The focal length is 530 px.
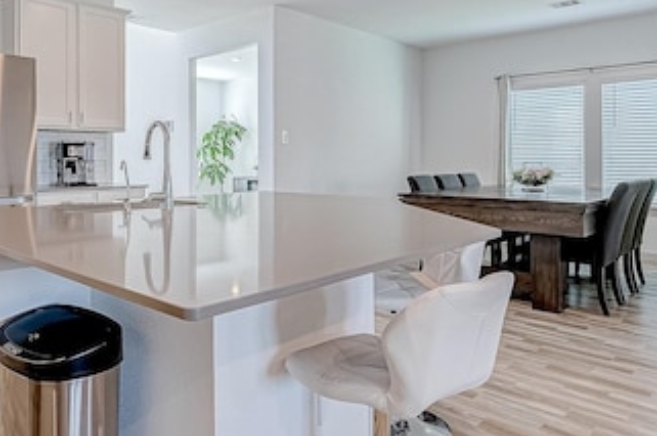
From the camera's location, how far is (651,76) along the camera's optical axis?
653cm

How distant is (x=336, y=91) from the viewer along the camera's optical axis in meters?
6.39

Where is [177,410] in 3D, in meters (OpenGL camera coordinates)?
(-0.43, -0.53, -1.49)

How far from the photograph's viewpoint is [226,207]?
2498 millimetres

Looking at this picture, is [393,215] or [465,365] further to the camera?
[393,215]

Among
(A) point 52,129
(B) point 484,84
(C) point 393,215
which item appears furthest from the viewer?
(B) point 484,84

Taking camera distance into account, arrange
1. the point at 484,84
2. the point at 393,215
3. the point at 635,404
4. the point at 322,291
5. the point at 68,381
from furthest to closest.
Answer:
1. the point at 484,84
2. the point at 635,404
3. the point at 393,215
4. the point at 322,291
5. the point at 68,381

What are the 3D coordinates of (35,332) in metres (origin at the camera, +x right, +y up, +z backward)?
(-0.84, -0.33, -1.43)

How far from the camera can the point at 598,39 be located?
6.76 meters

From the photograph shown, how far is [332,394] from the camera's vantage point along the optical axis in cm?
141

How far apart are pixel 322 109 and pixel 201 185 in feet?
6.83

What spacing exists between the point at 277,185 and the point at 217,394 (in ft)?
14.1

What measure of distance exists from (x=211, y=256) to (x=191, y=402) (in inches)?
18.5

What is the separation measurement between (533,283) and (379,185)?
306cm

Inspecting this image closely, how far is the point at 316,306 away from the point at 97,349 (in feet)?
2.29

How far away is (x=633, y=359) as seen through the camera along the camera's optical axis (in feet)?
11.7

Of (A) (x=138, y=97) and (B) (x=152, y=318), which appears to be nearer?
(B) (x=152, y=318)

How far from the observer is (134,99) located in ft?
20.1

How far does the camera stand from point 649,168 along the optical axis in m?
6.72

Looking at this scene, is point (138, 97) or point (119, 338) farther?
point (138, 97)

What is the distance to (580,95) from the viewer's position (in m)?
7.00

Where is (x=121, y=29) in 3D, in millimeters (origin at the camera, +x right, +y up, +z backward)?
(-1819, 1656, -4249)

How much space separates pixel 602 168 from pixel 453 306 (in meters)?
6.40
